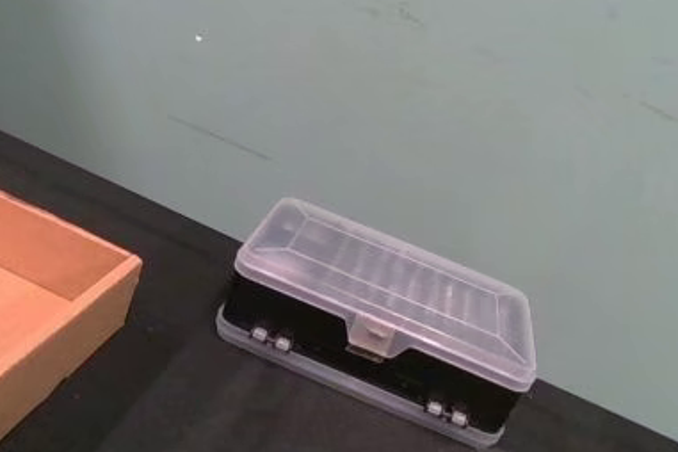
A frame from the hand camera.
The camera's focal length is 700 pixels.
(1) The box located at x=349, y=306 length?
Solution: 15.0 cm
